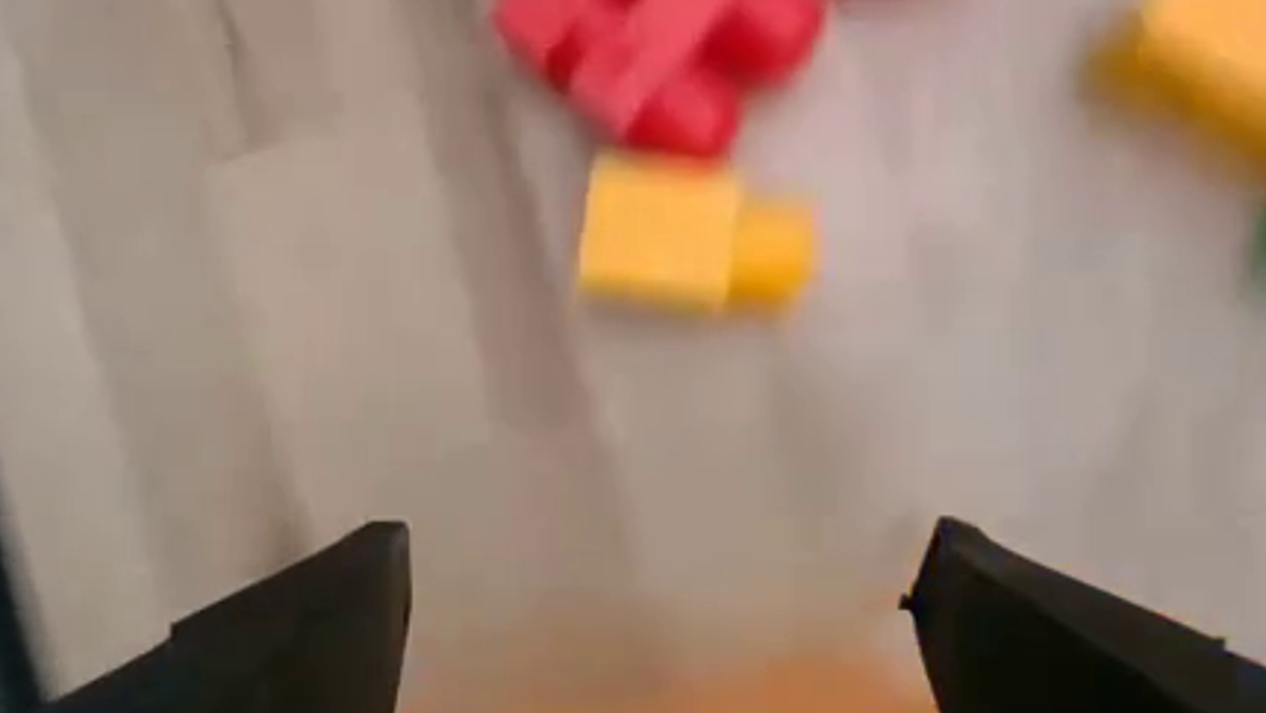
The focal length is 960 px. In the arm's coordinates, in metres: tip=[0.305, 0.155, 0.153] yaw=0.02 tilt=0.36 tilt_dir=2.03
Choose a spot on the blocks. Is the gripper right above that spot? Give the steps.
Blocks: at (663, 231)
Spot straight below the gripper: (706, 438)
Error right in the picture ≈ -0.011 m
Error up in the picture ≈ 0.055 m
Picture right, in the arm's axes = (cos(yaw), sin(yaw)) = (cos(0.02), sin(0.02)) = (1.000, 0.020)
Picture up, in the arm's axes = (-sin(yaw), cos(yaw)) = (-0.020, 1.000)
Move = error right × picture right + error up × picture up = -0.011 × (1.000, 0.020) + 0.055 × (-0.020, 1.000) = (-0.012, 0.055) m
Target = tip + move = (0.305, 0.155) + (-0.012, 0.055) = (0.293, 0.210) m
Distance to move = √((-0.012)² + 0.055²) = 0.056 m
Lined up (within 0.02 m)? 0.056 ≥ 0.02, so no
